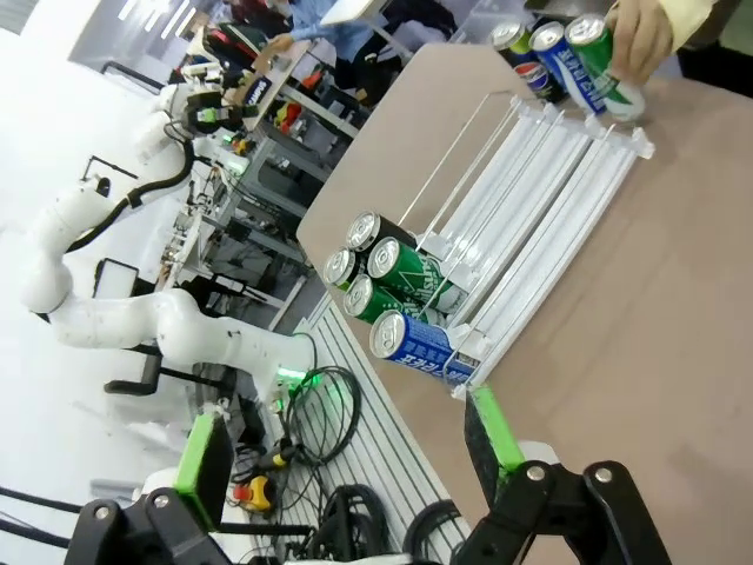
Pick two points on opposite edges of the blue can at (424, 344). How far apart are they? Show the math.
True size ≈ 4.8 cm
Edges: (416, 369), (432, 326)
Apparent size = √((432 − 416)² + (369 − 326)²) = 46 px
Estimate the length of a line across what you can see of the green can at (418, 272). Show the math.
True size ≈ 5.0 cm
Edges: (408, 294), (427, 257)
Apparent size = √((427 − 408)² + (294 − 257)²) = 42 px
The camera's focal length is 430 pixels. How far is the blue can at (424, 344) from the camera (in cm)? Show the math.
Depth = focal length × true size / apparent size = 430 × 4.8 / 46 = 44.9 cm
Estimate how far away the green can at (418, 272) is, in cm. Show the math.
Depth = focal length × true size / apparent size = 430 × 5.0 / 42 = 51.2 cm
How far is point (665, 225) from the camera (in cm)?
37.7
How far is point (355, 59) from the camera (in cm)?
246.7
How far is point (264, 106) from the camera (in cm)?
213.0
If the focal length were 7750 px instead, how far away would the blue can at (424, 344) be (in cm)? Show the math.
Depth = focal length × true size / apparent size = 7750 × 4.8 / 46 = 808.7 cm
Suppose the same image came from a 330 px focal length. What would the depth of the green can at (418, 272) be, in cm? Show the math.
Depth = focal length × true size / apparent size = 330 × 5.0 / 42 = 39.3 cm
